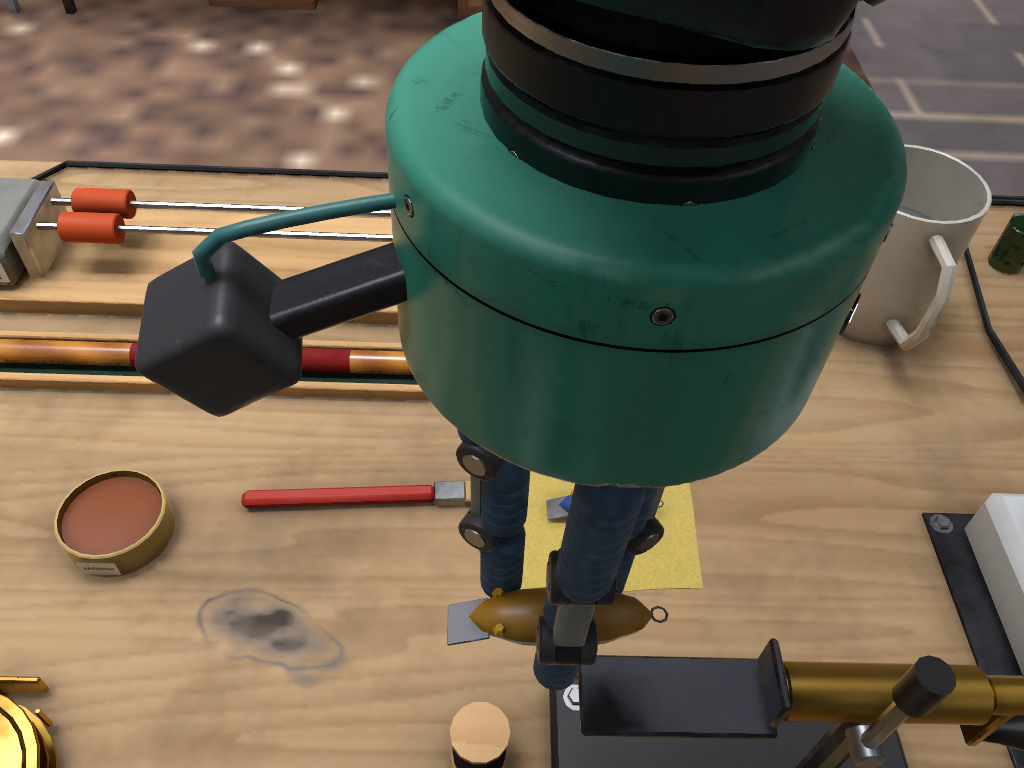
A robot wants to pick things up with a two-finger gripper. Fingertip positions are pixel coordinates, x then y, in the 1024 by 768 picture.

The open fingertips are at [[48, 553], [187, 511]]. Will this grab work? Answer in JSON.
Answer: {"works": true}

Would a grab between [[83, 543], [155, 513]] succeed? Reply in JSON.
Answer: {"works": false, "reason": "too_narrow"}

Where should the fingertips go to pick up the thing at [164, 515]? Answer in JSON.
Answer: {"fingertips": [[50, 564], [185, 495]]}

